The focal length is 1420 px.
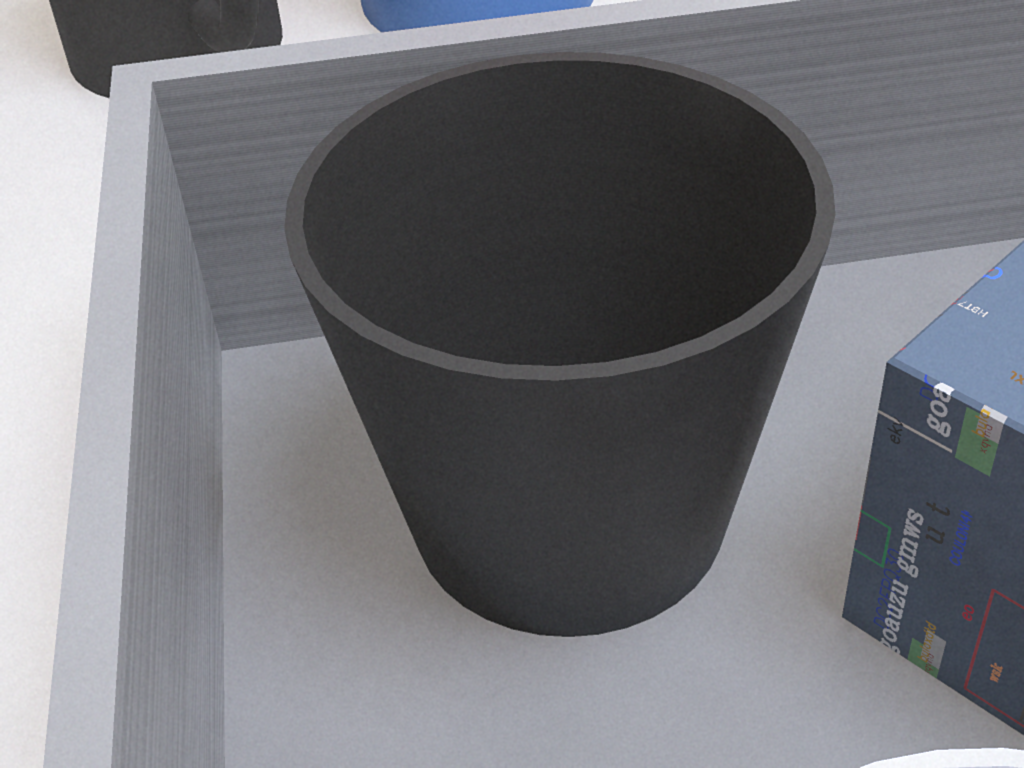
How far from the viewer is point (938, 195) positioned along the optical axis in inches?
13.08

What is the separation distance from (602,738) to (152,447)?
0.306ft

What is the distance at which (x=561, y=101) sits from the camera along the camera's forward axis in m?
0.270

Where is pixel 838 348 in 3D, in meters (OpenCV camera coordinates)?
(0.074, -0.008, 0.320)

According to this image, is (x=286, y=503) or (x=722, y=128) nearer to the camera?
(x=722, y=128)

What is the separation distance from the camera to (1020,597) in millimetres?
227

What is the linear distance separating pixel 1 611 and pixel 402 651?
0.083m

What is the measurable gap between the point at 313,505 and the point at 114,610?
4.31 inches

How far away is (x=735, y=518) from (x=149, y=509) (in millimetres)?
123

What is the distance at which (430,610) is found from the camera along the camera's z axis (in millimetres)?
272

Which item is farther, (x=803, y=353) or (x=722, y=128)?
(x=803, y=353)

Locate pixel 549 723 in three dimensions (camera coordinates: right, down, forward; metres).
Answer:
(0.007, 0.061, 0.253)

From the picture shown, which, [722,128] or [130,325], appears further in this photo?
[722,128]

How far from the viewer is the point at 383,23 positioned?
0.437 m

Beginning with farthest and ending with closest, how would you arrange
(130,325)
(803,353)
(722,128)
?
(803,353) > (722,128) > (130,325)

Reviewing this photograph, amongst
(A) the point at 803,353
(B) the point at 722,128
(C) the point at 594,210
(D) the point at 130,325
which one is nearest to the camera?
(D) the point at 130,325

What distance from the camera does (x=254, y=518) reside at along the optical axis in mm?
292

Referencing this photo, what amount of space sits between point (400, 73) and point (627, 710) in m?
0.134

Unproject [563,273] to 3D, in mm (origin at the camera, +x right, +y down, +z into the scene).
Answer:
(11, -23, 290)

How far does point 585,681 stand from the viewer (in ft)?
0.848

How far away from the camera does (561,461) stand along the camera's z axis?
0.219 metres

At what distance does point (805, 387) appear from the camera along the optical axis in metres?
0.311

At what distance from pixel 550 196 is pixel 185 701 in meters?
0.120
